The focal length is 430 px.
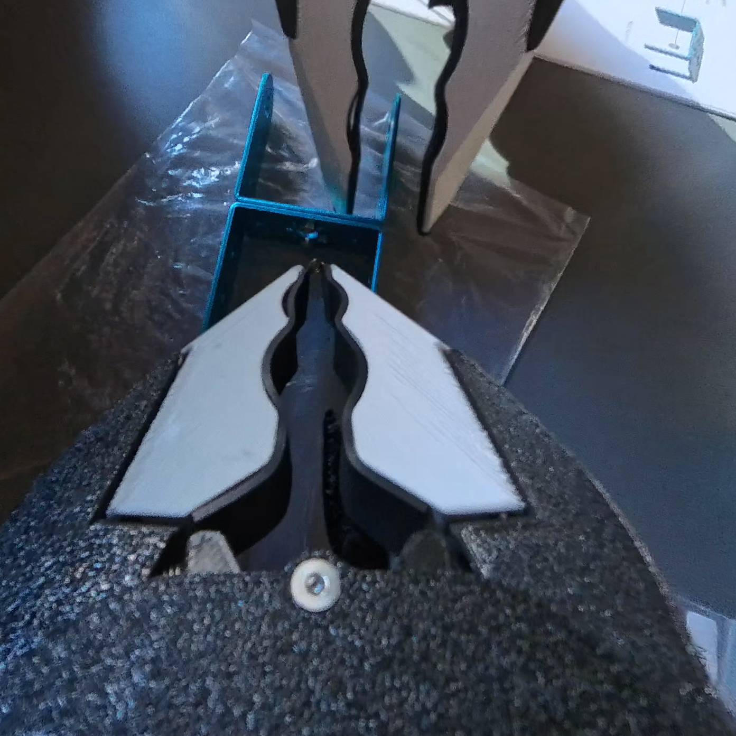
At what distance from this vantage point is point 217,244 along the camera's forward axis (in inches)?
6.45

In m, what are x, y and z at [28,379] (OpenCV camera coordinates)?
(-0.126, 0.003, 0.146)

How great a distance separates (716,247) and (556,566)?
19.9cm

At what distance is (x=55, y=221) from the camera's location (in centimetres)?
15.4

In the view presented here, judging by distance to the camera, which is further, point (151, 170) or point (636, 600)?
point (151, 170)

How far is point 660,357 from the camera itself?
7.31 inches

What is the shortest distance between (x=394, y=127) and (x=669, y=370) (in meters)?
0.146

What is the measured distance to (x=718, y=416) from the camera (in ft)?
0.607

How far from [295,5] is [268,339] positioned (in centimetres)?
10.4

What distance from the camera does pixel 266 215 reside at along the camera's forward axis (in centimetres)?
14.7

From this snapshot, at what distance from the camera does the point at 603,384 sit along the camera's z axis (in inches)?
7.10

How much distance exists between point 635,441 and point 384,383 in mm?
134

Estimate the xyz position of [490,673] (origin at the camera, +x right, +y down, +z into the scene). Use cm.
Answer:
(1.2, 3.1, 5.1)

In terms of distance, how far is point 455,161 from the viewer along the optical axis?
0.141m

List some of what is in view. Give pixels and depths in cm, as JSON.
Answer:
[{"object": "brackets", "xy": [341, 231], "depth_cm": 15.3}]

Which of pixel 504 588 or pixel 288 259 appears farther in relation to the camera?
pixel 288 259

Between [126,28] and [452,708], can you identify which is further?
[126,28]

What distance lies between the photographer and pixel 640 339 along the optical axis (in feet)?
0.609
